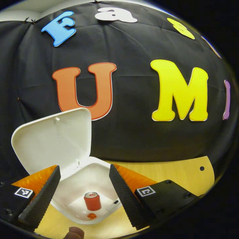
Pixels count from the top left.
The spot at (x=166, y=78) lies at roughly 40 cm from the camera.
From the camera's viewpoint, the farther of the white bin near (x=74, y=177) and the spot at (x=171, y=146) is the spot at (x=171, y=146).
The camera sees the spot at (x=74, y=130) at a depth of 22 cm.
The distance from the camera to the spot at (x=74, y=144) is 23 cm.
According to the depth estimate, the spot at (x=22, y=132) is 11 cm from the camera.
